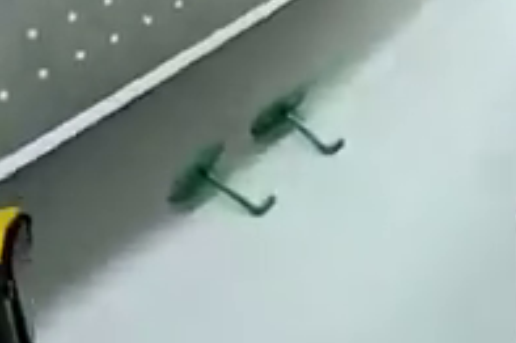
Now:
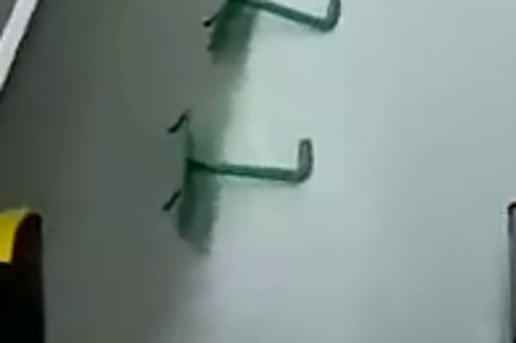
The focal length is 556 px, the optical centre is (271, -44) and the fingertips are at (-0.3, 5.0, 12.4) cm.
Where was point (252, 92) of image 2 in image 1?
[264, 163]
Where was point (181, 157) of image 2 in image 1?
[203, 171]
